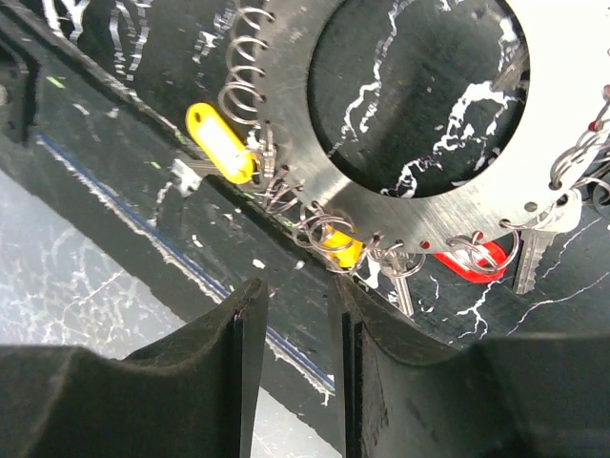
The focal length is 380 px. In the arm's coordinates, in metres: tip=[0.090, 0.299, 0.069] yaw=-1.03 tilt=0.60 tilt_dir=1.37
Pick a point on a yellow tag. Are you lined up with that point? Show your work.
Yellow tag: at (211, 133)
Spot straight below the gripper: (334, 222)
Offset right in the image ≈ -0.070 m
Offset up in the image ≈ 0.039 m
Image right, in the arm's axes = (cos(yaw), sin(yaw)) = (cos(-1.03), sin(-1.03)) = (0.515, -0.857)
Image up, in the arm's axes = (-sin(yaw), cos(yaw)) = (0.857, 0.515)
Move = offset right × image right + offset up × image up = -0.070 × (0.515, -0.857) + 0.039 × (0.857, 0.515) = (-0.003, 0.080) m
New position = tip + move = (0.090, 0.299) + (-0.003, 0.080) = (0.087, 0.379) m
Length of the move = √((-0.003)² + 0.080²) = 0.080 m
Lined up (within 0.02 m)? 0.080 ≥ 0.02, so no
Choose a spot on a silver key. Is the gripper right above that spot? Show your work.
Silver key: at (537, 239)
Spot straight below the gripper: (334, 222)
Offset right in the image ≈ 0.091 m
Offset up in the image ≈ 0.010 m (measured parallel to the ground, though from here the point appears below the landing spot)
Image right, in the arm's axes = (cos(yaw), sin(yaw)) = (cos(-1.03), sin(-1.03)) = (0.515, -0.857)
Image up, in the arm's axes = (-sin(yaw), cos(yaw)) = (0.857, 0.515)
Move = offset right × image right + offset up × image up = 0.091 × (0.515, -0.857) + 0.010 × (0.857, 0.515) = (0.055, -0.073) m
New position = tip + move = (0.090, 0.299) + (0.055, -0.073) = (0.145, 0.226) m
Length of the move = √(0.055² + (-0.073)²) = 0.091 m
Lined up (within 0.02 m)? 0.091 ≥ 0.02, so no
